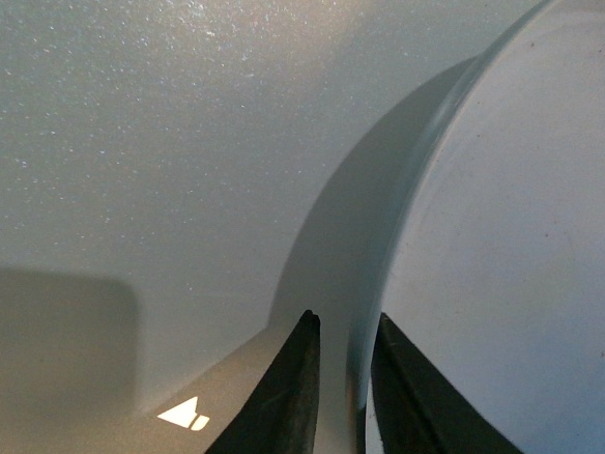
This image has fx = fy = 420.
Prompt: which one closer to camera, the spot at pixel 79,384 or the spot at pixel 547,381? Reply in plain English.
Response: That's the spot at pixel 79,384.

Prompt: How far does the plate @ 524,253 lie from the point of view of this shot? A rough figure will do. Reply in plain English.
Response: About 13 centimeters.

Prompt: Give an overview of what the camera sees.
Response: A pale, round-edged object fills the right side of the view, resting against a speckled grey surface. Two dark pointed shapes reach in from the bottom, and soft shadows fall across the surface along with a small bright patch of light.

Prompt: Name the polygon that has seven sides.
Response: A heptagon

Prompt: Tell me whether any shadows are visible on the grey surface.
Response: Yes, there are shadows.

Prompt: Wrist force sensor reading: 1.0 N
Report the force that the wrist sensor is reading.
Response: The wrist sensor reads 1.0 N.

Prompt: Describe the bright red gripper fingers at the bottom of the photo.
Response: The gripper fingers are black, not red, and they taper towards their tips.

